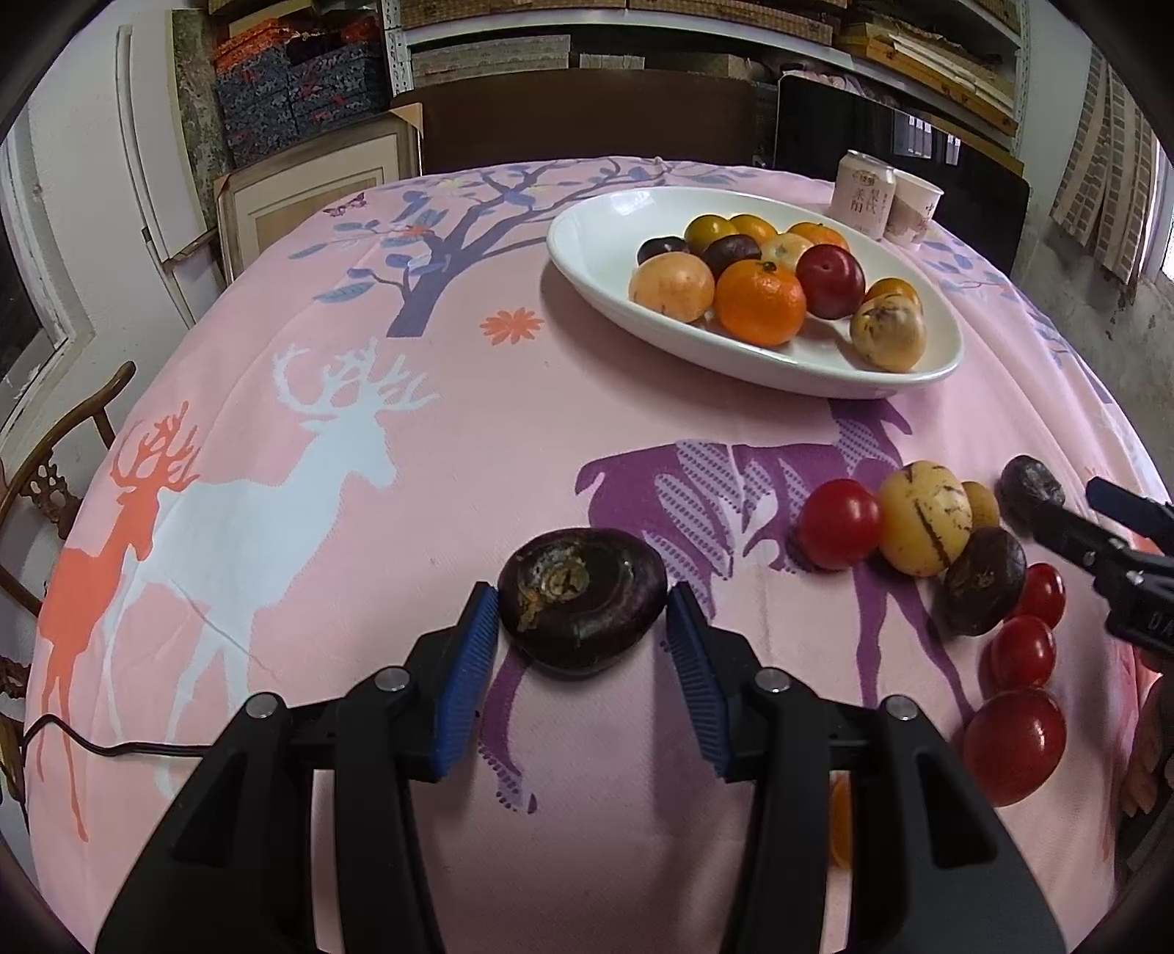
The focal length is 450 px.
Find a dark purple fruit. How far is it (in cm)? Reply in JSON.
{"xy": [580, 597], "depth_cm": 11.2}
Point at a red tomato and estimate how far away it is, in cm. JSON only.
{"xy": [837, 531], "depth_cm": 12.5}
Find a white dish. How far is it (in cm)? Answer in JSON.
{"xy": [593, 243], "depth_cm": 24.9}
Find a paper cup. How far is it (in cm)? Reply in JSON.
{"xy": [915, 203], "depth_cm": 30.9}
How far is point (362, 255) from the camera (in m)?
0.31
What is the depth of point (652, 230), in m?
0.28
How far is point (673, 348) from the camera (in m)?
0.17
